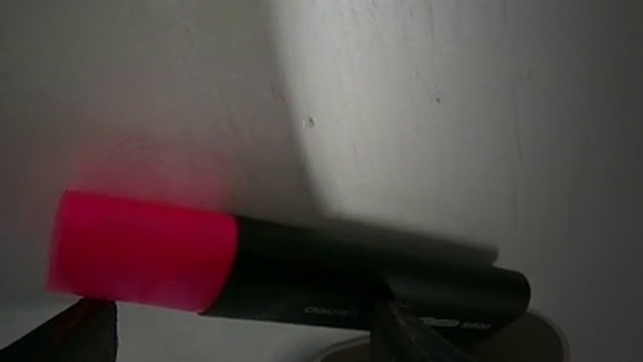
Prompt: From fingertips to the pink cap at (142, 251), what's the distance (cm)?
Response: 3 cm

